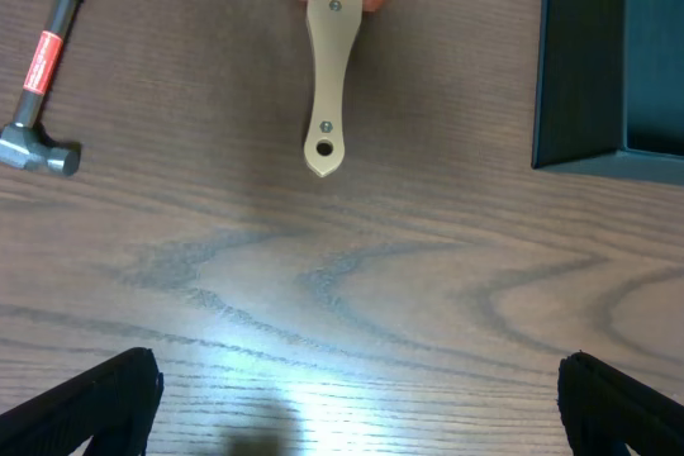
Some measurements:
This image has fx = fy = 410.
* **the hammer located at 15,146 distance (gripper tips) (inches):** 10
